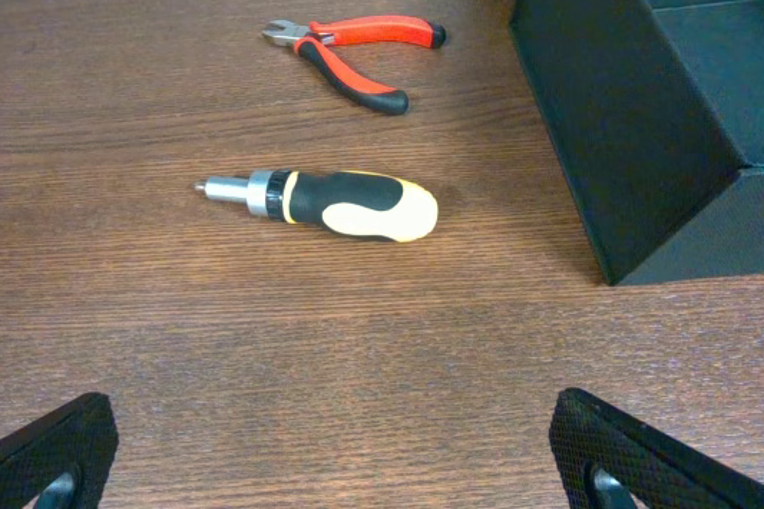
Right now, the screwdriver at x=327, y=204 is twelve centimetres from the gripper tips.
